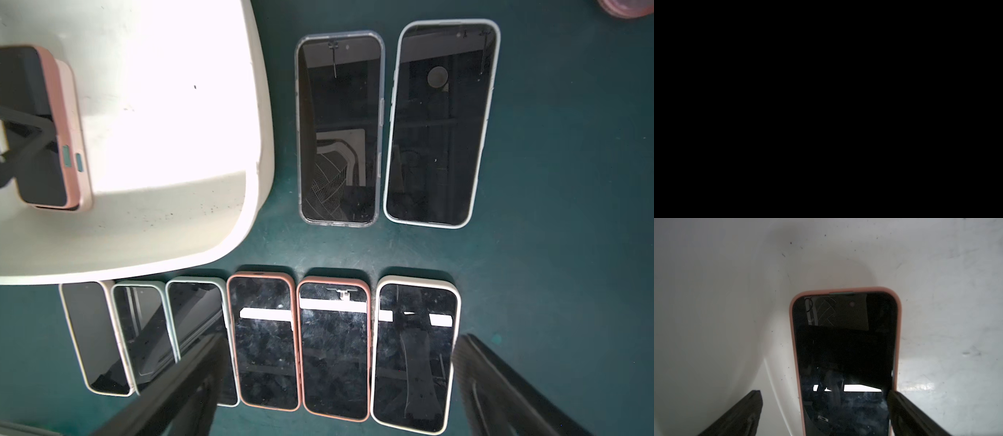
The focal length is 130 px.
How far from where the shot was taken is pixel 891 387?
0.092m

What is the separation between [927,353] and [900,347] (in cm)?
2.0

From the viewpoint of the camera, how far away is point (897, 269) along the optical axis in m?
0.095

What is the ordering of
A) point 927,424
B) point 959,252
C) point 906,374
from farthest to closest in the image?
point 906,374 → point 959,252 → point 927,424

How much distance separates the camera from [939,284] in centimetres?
9.4

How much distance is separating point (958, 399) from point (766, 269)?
7.32 inches

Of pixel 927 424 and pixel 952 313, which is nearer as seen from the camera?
pixel 927 424

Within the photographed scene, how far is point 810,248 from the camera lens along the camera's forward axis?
10.0 cm

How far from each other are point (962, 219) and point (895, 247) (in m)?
0.040

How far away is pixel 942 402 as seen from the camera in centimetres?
11.5

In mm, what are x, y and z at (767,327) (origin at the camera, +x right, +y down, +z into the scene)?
(-56, 0, 119)

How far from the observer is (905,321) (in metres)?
0.104

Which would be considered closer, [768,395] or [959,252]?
[959,252]

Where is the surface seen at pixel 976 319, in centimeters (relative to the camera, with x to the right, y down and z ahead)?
(10.4, -0.5, 9.6)

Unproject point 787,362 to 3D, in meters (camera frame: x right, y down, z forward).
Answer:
(-0.039, 0.032, 0.128)

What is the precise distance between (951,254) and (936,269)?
0.44 inches

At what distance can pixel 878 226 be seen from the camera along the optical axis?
9.0 cm

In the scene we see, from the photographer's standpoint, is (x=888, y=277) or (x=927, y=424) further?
(x=888, y=277)

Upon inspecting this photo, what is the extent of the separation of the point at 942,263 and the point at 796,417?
175 mm

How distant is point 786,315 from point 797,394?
0.077 meters

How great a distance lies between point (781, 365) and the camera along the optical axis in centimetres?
12.8

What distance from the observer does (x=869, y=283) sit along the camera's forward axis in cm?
10.0

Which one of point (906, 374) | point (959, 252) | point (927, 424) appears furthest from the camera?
point (906, 374)
